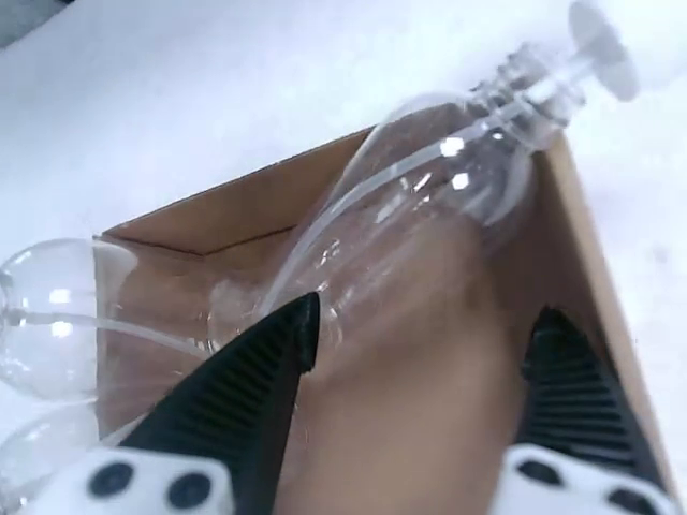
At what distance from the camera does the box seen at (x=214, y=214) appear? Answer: approximately 18.0 cm
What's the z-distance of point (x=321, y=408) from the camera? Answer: approximately 18.7 cm
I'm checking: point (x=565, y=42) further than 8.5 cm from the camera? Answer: yep
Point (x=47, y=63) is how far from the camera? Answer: approximately 31.4 cm
